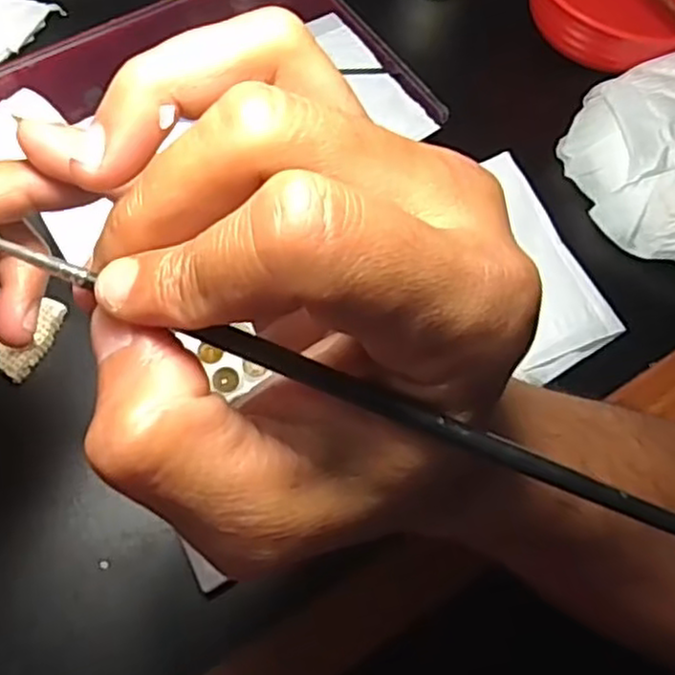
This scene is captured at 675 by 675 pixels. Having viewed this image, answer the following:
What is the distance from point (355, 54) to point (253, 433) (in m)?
0.29

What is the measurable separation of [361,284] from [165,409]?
4.1 cm

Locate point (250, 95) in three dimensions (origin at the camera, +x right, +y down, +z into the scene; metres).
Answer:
(-0.016, -0.045, 0.127)

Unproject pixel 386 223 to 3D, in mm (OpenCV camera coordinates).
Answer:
(8, -19, 117)

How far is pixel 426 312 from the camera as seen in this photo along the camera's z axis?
124 mm

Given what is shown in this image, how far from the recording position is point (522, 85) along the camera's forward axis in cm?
40.3

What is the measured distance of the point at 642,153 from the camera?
1.093 feet

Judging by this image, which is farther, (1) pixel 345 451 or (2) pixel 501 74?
(2) pixel 501 74

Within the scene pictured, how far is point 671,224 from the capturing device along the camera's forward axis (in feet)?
1.10

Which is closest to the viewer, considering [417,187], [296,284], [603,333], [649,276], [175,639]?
[296,284]

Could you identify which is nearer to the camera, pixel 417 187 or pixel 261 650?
pixel 417 187

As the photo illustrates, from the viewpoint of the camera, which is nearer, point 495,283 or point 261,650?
point 495,283

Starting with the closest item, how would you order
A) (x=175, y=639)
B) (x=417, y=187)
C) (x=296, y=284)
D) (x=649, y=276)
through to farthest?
(x=296, y=284) → (x=417, y=187) → (x=175, y=639) → (x=649, y=276)

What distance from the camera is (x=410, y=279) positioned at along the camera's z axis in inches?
4.70

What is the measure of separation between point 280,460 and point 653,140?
0.899ft

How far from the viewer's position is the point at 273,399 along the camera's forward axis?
0.501ft

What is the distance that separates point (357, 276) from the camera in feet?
0.38

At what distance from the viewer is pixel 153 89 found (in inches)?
5.13

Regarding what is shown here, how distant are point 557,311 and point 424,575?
12.8cm

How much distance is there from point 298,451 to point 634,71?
1.019ft

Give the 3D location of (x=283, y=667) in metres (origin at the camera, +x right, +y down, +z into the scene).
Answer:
(-0.020, 0.112, 0.281)

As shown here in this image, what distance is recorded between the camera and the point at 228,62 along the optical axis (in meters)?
0.14

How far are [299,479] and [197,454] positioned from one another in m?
0.02
